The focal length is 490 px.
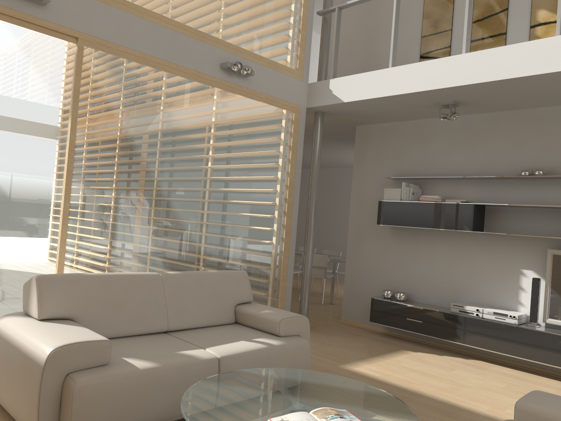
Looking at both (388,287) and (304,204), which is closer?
(388,287)

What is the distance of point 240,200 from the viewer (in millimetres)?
5219

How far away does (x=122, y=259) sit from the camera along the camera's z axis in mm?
4279

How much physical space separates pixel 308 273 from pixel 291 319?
2225 mm

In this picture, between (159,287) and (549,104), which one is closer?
(159,287)

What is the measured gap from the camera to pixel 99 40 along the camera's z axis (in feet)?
13.3

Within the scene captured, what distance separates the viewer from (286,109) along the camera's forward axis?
5.66 metres

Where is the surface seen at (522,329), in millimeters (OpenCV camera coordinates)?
(2372, 1166, 4753)

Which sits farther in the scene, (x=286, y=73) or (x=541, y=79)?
(x=286, y=73)

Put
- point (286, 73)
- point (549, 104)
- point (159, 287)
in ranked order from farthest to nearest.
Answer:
point (286, 73) → point (549, 104) → point (159, 287)

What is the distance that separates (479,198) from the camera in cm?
545

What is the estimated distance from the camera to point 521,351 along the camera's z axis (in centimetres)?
475

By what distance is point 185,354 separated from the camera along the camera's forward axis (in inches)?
119

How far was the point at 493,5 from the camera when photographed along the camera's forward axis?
18.0 ft

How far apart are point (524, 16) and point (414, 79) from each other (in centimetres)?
155

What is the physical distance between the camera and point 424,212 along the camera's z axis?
18.3 feet

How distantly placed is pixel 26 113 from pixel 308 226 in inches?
133

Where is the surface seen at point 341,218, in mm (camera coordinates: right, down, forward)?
(1438, 189, 11542)

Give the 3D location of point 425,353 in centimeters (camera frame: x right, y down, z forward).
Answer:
(157, 155, 525)

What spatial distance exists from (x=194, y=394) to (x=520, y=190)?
13.6ft

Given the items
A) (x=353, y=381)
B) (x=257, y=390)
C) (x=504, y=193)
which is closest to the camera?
(x=257, y=390)

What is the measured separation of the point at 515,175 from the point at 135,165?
12.8 ft

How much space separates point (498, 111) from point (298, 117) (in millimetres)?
2229
